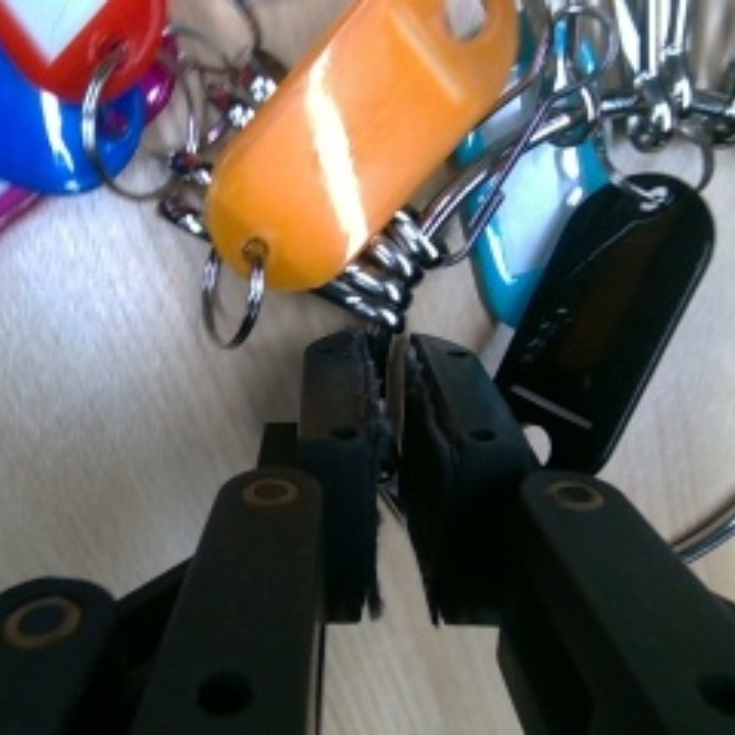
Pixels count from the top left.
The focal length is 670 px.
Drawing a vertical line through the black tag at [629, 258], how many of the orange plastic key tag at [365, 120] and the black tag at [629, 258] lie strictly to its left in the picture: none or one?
one

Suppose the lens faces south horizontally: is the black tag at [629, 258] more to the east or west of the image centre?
west

